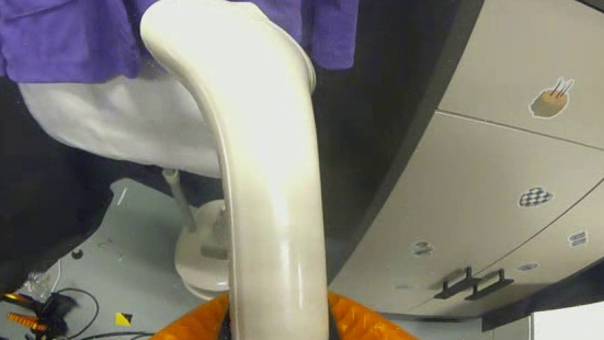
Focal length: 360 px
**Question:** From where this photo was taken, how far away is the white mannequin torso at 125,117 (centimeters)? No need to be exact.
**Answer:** 31 centimeters from the camera.

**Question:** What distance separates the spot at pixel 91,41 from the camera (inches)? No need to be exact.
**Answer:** That's 9 inches.

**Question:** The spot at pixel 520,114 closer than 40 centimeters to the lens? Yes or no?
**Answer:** Yes

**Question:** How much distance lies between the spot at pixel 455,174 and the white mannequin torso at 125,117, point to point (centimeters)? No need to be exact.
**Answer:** Estimated: 34 centimeters.

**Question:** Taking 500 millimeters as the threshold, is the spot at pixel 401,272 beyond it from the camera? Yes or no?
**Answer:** Yes

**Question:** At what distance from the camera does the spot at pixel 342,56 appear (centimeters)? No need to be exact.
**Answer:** That's 29 centimeters.

